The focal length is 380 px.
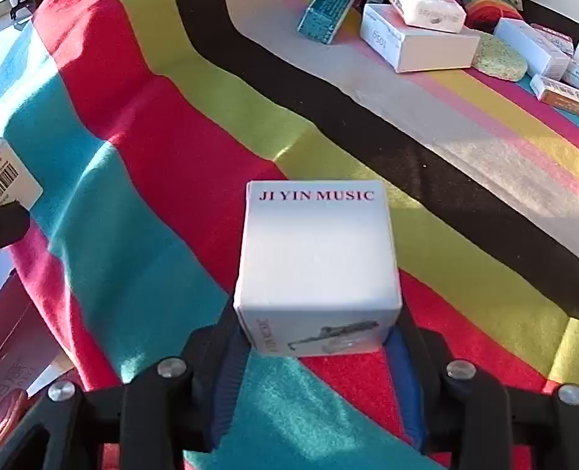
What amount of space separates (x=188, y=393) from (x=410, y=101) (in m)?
0.245

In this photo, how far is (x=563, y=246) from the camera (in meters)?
0.192

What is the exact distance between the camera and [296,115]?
0.232m

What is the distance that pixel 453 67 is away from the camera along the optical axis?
286 millimetres

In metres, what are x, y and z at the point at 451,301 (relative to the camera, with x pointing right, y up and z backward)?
(0.076, -0.033, -0.170)

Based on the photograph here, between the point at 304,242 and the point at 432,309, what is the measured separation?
100mm

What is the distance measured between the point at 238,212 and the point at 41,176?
0.123 metres

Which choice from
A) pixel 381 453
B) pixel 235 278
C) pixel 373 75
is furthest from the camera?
pixel 373 75

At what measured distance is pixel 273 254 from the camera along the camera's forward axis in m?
0.095

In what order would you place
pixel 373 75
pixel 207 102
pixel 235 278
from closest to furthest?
1. pixel 235 278
2. pixel 207 102
3. pixel 373 75

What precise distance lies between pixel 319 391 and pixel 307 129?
5.91 inches

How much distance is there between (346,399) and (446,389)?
0.080 metres

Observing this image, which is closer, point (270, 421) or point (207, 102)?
point (270, 421)

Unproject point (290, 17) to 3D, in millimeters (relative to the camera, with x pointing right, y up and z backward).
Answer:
(-2, 193, -302)

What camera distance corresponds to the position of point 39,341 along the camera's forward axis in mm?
238

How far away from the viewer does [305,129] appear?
225 mm

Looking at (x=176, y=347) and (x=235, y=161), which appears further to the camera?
(x=235, y=161)

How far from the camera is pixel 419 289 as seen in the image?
0.172 metres

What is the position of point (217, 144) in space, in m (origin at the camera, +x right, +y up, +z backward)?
(-0.042, 0.051, -0.214)

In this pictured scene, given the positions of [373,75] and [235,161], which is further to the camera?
[373,75]

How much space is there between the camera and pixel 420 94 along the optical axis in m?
0.261

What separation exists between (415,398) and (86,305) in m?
0.139

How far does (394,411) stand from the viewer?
0.462ft
